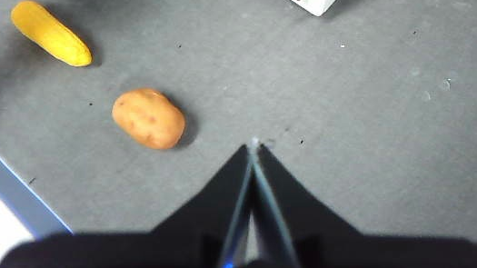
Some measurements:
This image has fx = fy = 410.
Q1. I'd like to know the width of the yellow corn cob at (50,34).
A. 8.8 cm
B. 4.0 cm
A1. B

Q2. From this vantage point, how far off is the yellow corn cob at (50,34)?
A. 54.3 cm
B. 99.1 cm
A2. A

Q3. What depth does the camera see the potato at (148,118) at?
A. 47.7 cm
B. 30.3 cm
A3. A

